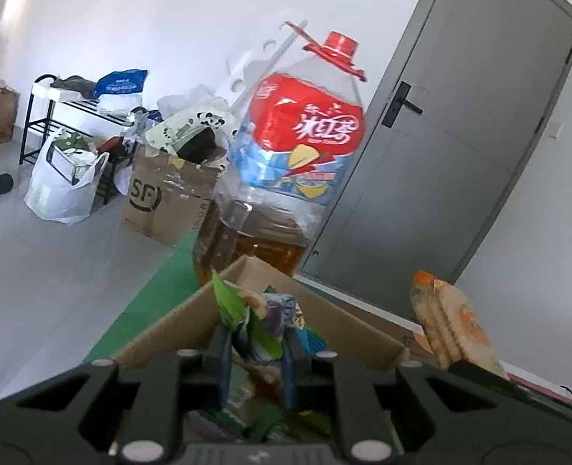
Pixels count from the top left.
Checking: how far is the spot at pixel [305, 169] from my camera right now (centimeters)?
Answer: 36 cm
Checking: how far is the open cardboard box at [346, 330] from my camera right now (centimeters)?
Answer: 30 cm
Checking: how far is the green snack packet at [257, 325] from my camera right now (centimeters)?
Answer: 14 cm
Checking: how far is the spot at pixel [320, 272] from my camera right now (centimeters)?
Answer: 215 cm
